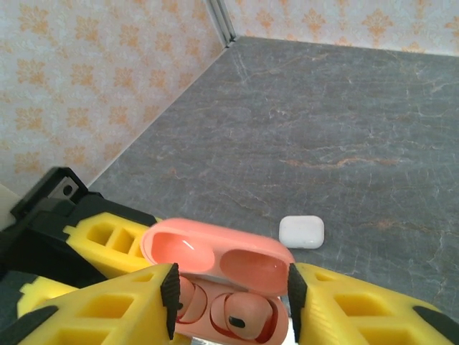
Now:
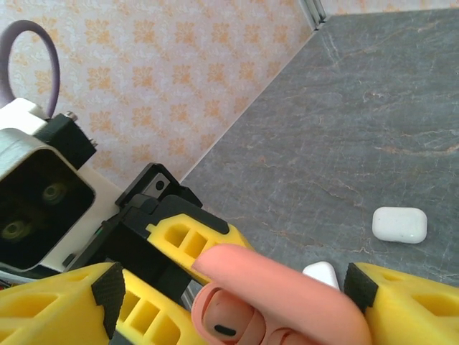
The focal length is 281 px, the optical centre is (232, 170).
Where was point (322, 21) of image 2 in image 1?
[232, 40]
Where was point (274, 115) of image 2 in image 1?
[185, 126]
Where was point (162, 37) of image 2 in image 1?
[58, 30]
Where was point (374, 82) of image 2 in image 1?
[278, 100]
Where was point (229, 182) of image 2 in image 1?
[136, 195]
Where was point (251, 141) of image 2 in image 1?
[161, 151]
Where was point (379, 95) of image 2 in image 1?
[283, 112]
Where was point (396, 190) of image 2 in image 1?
[299, 200]
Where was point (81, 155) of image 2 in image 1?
moved
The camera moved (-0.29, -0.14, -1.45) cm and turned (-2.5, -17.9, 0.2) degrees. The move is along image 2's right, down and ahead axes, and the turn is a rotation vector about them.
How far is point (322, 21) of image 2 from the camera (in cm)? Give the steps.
Match in image 1: (232, 40)
Lens distortion: small
With the camera's turn undone = (232, 40) rotated by (2.5, 17.9, -0.2) degrees = (323, 17)
Shift in y = 17 - 21 = -4 px, too small to triangulate
Depth ~ 79.6 cm
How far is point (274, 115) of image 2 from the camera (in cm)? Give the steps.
Match in image 1: (185, 126)
Lens distortion: small
With the camera's turn undone = (185, 126) rotated by (2.5, 17.9, -0.2) degrees = (273, 113)
Shift in y = 113 - 115 = -2 px, too small to triangulate
Depth ~ 64.4 cm
